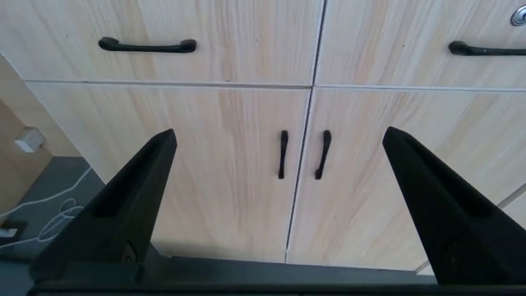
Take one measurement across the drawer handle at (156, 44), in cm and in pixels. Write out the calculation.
Physical size: about 13.2 cm
Edge pixels: (98, 43), (195, 46)
Size in pixels = sqrt((195 - 98)^2 + (46 - 43)^2) = 97 px
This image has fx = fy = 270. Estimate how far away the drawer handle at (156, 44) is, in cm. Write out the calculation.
Depth = focal length * physical size / size in pixels = 270 * 13.2 / 97 = 36.7 cm
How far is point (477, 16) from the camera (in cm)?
33.9
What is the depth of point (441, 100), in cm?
42.7
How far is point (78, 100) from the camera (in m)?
0.446
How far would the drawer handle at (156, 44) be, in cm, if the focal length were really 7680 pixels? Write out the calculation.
Depth = focal length * physical size / size in pixels = 7680 * 13.2 / 97 = 1045.1 cm
